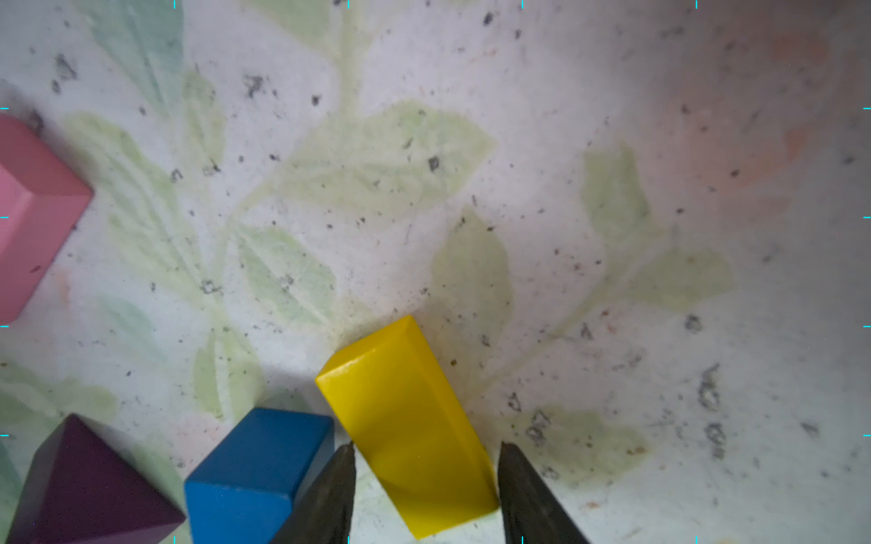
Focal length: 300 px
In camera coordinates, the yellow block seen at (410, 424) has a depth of 85 mm.
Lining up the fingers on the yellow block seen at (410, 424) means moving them 4 mm to the left and 17 mm up.
